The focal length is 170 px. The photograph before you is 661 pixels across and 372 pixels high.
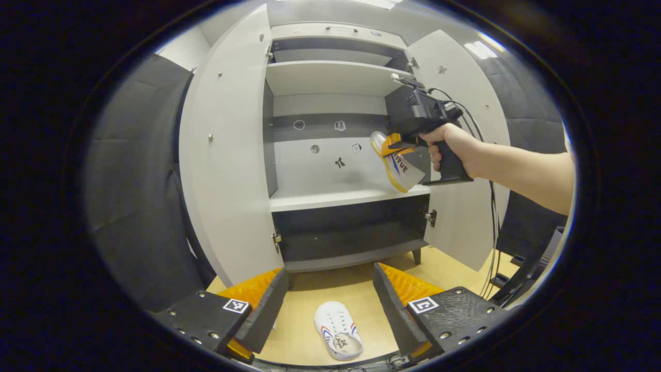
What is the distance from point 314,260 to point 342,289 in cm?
15.2

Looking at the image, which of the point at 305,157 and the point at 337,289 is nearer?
the point at 337,289

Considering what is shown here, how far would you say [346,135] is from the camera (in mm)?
661

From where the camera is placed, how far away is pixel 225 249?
152mm

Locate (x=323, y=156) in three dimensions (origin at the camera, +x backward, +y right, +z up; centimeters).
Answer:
(-66.7, -3.1, 14.5)

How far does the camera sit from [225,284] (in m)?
0.13

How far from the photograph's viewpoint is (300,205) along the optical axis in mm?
387

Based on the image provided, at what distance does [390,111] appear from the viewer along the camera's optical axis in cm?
63.2

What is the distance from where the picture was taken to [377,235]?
0.56 meters

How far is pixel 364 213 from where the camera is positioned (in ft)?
2.31

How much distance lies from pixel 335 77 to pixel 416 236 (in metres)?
0.70

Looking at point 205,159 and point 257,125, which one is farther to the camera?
point 257,125

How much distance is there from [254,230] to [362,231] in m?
0.45

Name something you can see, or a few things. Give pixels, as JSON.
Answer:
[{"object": "floor", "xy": [339, 330]}]

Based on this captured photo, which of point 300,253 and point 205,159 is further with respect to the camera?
point 300,253

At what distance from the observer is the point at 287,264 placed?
1.358 feet

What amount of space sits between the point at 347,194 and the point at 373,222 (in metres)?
0.30

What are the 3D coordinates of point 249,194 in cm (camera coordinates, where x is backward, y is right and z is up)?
(-26.9, -14.4, -1.4)
